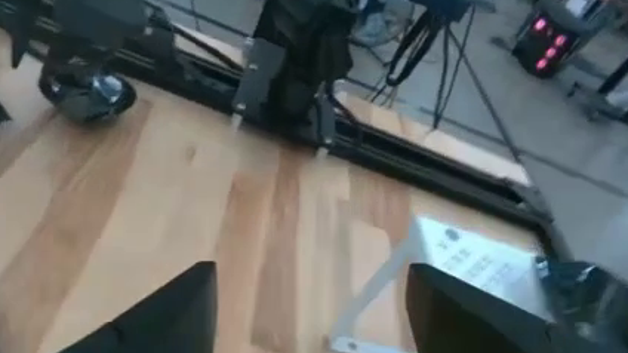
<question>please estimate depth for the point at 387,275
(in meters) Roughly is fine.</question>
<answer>~0.33 m.</answer>
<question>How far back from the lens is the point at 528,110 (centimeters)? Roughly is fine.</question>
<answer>~404 cm.</answer>
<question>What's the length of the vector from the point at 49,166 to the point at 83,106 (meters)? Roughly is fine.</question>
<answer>~0.08 m.</answer>
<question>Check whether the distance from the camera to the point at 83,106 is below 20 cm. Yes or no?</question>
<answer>No.</answer>
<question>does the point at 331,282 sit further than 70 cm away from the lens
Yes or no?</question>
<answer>No.</answer>
